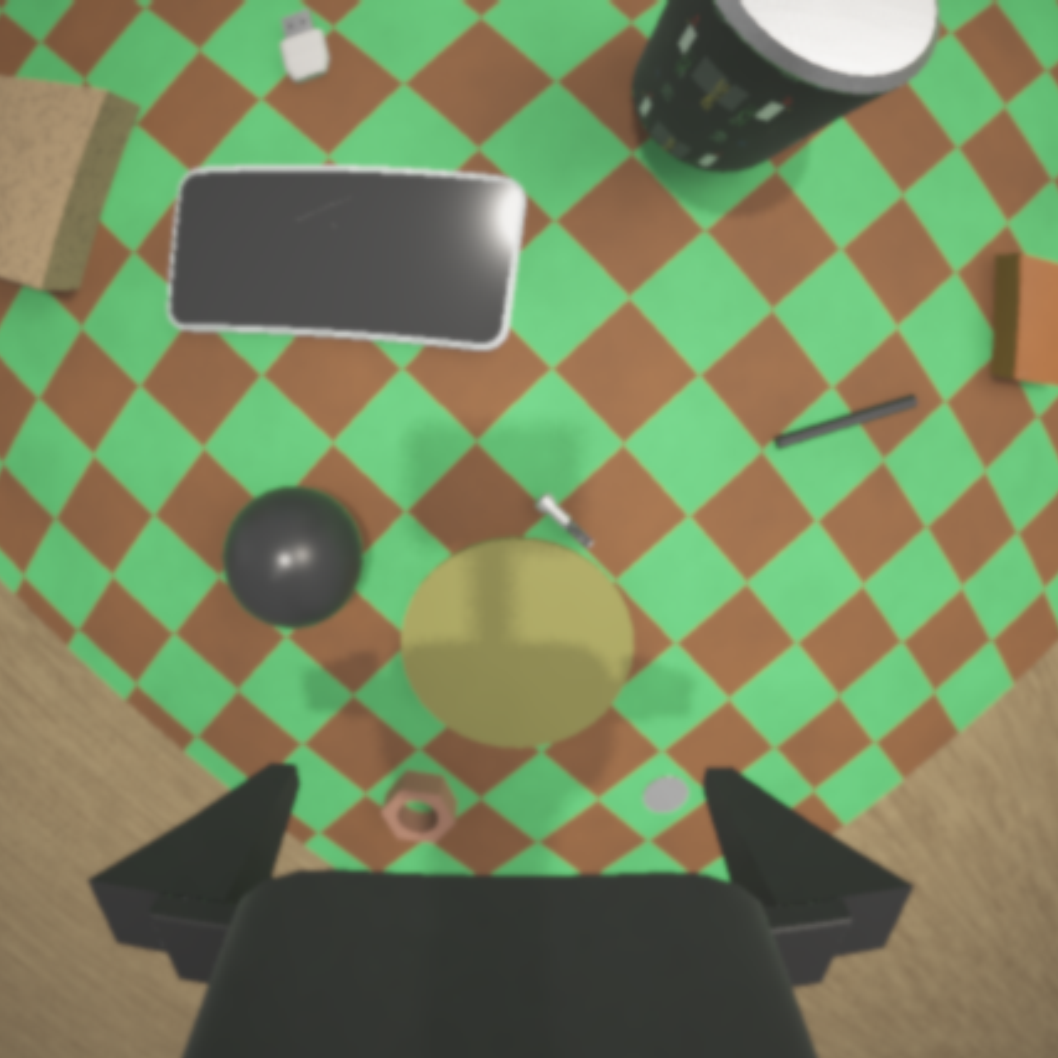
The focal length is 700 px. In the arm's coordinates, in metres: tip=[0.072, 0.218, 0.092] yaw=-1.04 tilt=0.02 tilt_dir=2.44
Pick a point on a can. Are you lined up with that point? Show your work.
Can: pixel (771, 73)
Where the gripper would land: (510, 562)
Gap right in the image: about 0.062 m
Gap up in the image: about 0.167 m
Image right, in the arm's axes = (cos(yaw), sin(yaw)) = (cos(-1.04), sin(-1.04)) = (0.506, -0.862)
Image up, in the arm's axes = (-sin(yaw), cos(yaw)) = (0.862, 0.506)
Move = gap right * image right + gap up * image up = 0.062 * (0.506, -0.862) + 0.167 * (0.862, 0.506) = (0.175, 0.031) m
Target = tip + move = (0.072, 0.218) + (0.175, 0.031) = (0.247, 0.249) m
Length of the move = sqrt(0.175^2 + 0.031^2) = 0.178 m
Lined up (within 0.02 m)? 0.178 >= 0.02, so no
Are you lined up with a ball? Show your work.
Ball: pixel (293, 556)
Where the gripper would land: (510, 562)
Gap right in the image: about -0.076 m
Gap up in the image: about 0.019 m
Image right, in the arm's axes = (cos(yaw), sin(yaw)) = (cos(-1.04), sin(-1.04)) = (0.506, -0.862)
Image up, in the arm's axes = (-sin(yaw), cos(yaw)) = (0.862, 0.506)
Move = gap right * image right + gap up * image up = -0.076 * (0.506, -0.862) + 0.019 * (0.862, 0.506) = (-0.022, 0.075) m
Target = tip + move = (0.072, 0.218) + (-0.022, 0.075) = (0.050, 0.293) m
Length of the move = sqrt((-0.022)^2 + 0.075^2) = 0.078 m
Lined up (within 0.02 m)? 0.078 >= 0.02, so no
